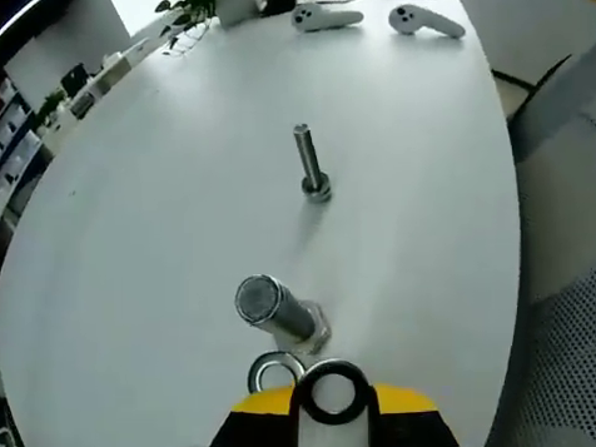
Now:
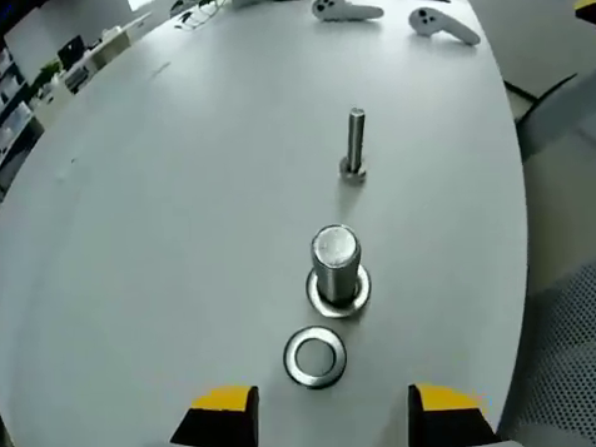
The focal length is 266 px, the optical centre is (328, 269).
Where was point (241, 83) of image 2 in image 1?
[224, 104]
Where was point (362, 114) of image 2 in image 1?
[307, 130]
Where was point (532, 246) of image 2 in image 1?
[528, 251]
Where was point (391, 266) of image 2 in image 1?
[356, 285]
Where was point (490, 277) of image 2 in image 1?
[472, 292]
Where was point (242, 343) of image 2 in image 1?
[213, 363]
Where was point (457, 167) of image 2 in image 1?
[437, 171]
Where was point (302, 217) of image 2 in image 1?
[269, 239]
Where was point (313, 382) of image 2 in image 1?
hidden
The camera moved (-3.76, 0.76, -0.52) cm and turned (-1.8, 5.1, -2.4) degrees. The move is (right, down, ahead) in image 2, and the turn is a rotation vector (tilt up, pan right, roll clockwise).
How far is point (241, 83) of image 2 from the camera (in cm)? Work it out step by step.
In image 1: (224, 104)
Lens distortion: too large to triangulate
Depth ≈ 25.2 cm
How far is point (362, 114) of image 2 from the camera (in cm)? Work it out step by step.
In image 1: (307, 130)
Lens distortion: too large to triangulate
Depth ≈ 13.3 cm
